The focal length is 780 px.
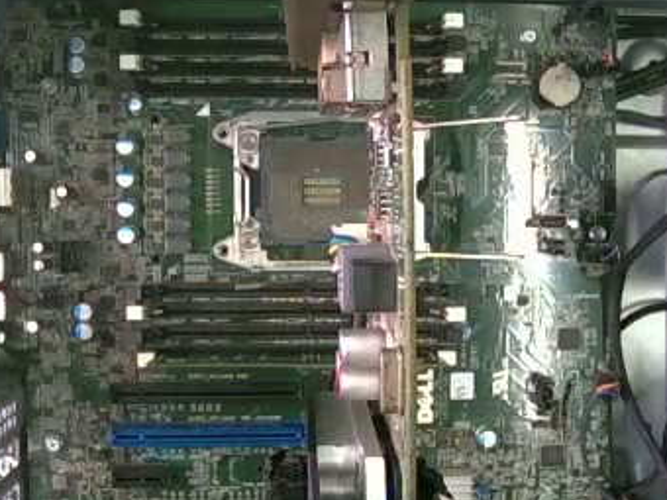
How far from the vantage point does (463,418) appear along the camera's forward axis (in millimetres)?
377

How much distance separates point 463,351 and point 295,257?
0.094 metres

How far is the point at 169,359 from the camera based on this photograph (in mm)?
362

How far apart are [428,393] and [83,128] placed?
0.682 ft

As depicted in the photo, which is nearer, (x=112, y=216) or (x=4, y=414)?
(x=4, y=414)

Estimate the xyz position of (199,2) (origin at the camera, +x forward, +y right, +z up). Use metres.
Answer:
(0.360, -0.063, 0.115)

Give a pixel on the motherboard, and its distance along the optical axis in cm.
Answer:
[183,340], 36.6 cm

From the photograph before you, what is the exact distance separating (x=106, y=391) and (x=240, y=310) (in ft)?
0.247

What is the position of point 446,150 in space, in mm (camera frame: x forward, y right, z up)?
(368, 53, 47)

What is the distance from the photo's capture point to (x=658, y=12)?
38.1 centimetres

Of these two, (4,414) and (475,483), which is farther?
(475,483)

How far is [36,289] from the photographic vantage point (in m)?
0.361

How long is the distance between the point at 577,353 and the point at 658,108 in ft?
0.429

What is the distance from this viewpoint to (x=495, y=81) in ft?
1.216

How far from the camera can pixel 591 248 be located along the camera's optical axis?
1.234ft

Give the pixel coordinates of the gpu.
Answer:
[371,289]

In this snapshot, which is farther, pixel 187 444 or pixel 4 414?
pixel 187 444

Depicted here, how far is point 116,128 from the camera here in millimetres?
362

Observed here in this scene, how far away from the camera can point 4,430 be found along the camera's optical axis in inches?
13.37
